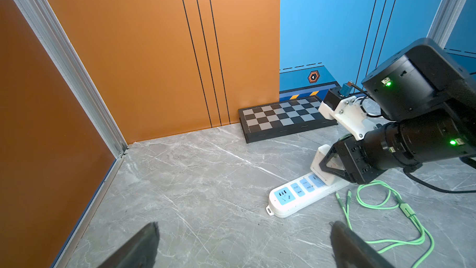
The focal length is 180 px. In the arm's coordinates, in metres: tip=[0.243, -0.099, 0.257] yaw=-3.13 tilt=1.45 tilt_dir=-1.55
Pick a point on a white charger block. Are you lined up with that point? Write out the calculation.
White charger block: pixel (317, 162)
Spot straight below the gripper: below the image
Gap right in the image ~ 0.138 m
Gap up in the image ~ 0.224 m
Image right, in the arm's axes = (cos(yaw), sin(yaw)) = (cos(-3.13), sin(-3.13)) = (-1.000, -0.012)
Image up, in the arm's axes = (-sin(yaw), cos(yaw)) = (0.012, -1.000)
Move = gap right * image right + gap up * image up = 0.138 * (-1.000, -0.012) + 0.224 * (0.012, -1.000) = (-0.135, -0.226) m
New position = tip + move = (0.243, -0.099) + (-0.135, -0.226) = (0.108, -0.325) m
Length of the move = sqrt((-0.135)**2 + (-0.226)**2) = 0.263 m
Lined up (within 0.02 m)? 0.263 >= 0.02, so no
